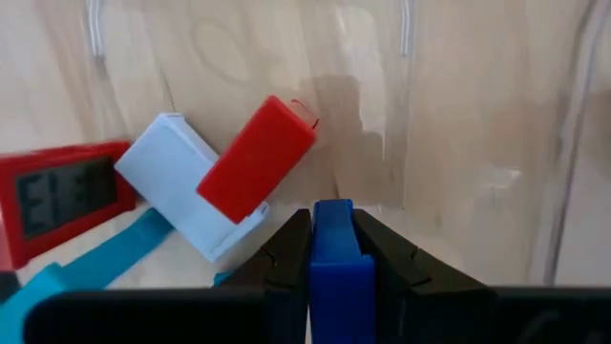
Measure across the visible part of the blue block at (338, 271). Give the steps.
Real size ≈ 1.5 cm
Endpoints: (308, 271), (375, 271)
Size in the image = 375 - 308 = 67 px
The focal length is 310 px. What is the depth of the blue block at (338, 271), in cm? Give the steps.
Depth = focal length * real size / size in the image = 310 * 1.5 / 67 = 6.9 cm
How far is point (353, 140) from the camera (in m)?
0.145
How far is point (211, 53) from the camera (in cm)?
14.1
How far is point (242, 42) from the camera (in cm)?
14.0
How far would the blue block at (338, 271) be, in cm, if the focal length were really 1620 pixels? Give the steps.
Depth = focal length * real size / size in the image = 1620 * 1.5 / 67 = 36.3 cm
